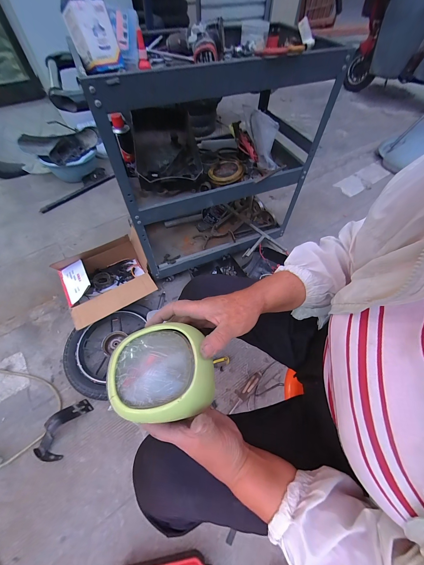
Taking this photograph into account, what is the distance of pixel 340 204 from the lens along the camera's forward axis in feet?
4.532

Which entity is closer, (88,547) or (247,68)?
(247,68)

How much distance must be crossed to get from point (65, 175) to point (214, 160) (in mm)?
1122

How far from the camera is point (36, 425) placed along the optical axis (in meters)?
0.742

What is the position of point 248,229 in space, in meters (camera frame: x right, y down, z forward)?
(0.179, -0.259, 1.086)

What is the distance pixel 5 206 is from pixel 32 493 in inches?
58.12

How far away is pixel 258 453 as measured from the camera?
285mm

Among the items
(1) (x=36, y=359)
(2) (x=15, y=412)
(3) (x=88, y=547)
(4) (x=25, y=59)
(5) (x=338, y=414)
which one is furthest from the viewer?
(4) (x=25, y=59)

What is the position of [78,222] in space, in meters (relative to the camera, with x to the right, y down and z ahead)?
(-0.776, -0.346, 1.285)

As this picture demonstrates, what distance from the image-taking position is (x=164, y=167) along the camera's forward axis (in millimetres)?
812

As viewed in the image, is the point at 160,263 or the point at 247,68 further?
the point at 160,263

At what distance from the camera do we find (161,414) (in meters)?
0.228

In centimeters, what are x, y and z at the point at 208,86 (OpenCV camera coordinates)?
(-0.8, -43.9, 49.9)

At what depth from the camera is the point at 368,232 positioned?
25.2 cm

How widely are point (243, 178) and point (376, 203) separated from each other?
2.161ft

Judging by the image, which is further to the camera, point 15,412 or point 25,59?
point 25,59

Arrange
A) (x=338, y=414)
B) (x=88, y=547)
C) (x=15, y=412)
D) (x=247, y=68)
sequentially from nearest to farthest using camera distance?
(x=338, y=414) < (x=247, y=68) < (x=88, y=547) < (x=15, y=412)

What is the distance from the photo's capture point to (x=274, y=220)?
1.093m

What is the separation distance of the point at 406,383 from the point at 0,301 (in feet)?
4.629

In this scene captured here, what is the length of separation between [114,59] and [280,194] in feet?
3.612

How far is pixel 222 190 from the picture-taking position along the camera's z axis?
0.753m

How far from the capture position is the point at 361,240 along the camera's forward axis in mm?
261

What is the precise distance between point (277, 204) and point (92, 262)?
1.112m
